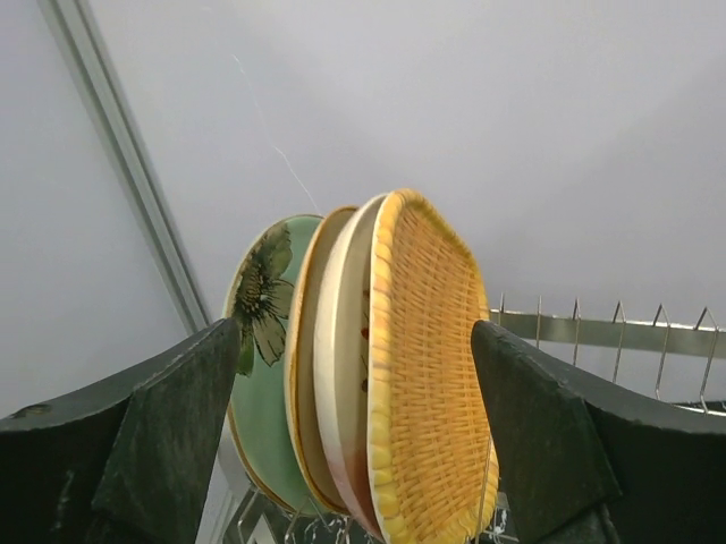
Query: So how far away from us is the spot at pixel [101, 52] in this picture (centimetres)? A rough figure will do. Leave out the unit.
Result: 47
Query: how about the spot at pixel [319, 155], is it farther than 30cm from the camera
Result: yep
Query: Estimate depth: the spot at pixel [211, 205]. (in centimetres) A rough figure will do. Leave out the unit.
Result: 56
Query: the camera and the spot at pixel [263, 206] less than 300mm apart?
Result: nope
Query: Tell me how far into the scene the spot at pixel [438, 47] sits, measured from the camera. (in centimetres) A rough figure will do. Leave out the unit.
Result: 45
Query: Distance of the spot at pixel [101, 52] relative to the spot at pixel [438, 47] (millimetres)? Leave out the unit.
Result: 357
